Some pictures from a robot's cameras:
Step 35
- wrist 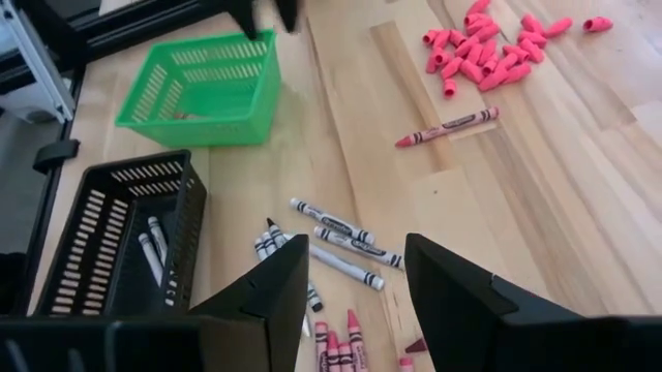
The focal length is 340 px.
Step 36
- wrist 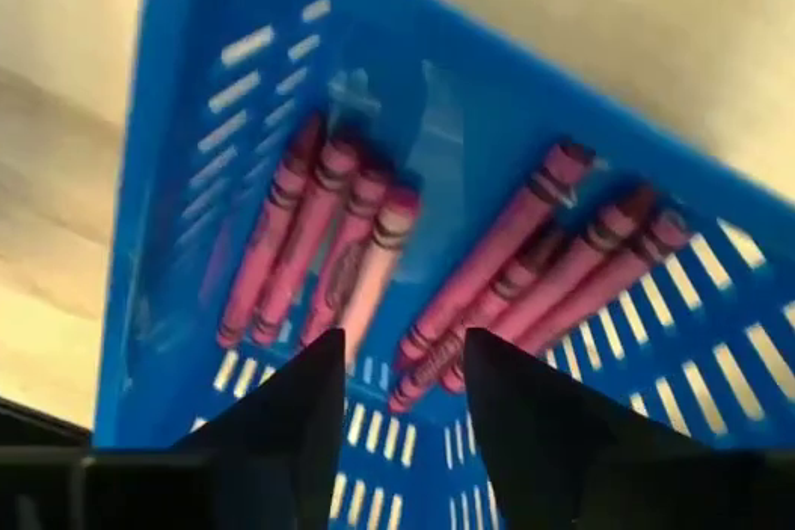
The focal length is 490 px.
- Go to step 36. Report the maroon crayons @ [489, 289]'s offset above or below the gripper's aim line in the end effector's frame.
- The up/down offset of the maroon crayons @ [489, 289] from the tool axis, in the gripper's frame, is 0.4 cm up.
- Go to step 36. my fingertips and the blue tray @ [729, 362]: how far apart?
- Distance from the claw tips to the blue tray @ [729, 362] is estimated at 6.2 cm.
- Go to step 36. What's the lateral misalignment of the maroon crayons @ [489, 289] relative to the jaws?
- Seen from the wrist camera, the maroon crayons @ [489, 289] are offset from the fingertips by 2.3 cm to the right.
